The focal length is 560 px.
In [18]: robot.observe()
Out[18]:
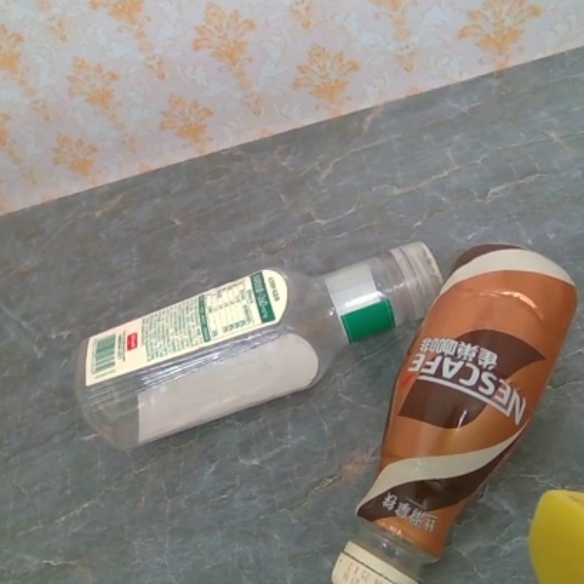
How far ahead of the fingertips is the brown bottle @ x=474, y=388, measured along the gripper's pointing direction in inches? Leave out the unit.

4.5

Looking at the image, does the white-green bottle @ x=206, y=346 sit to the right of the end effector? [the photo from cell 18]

No.

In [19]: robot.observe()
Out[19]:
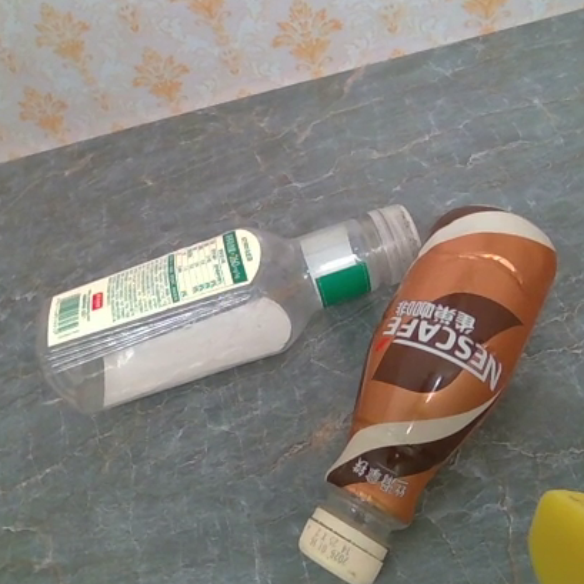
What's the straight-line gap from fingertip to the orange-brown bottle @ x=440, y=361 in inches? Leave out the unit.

5.5

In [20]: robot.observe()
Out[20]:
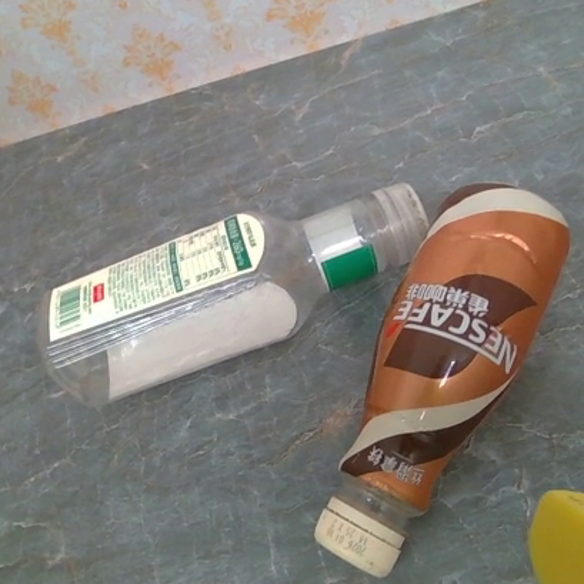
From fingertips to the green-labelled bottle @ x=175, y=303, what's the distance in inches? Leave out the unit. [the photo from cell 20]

7.2

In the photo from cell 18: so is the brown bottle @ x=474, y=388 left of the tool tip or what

No.

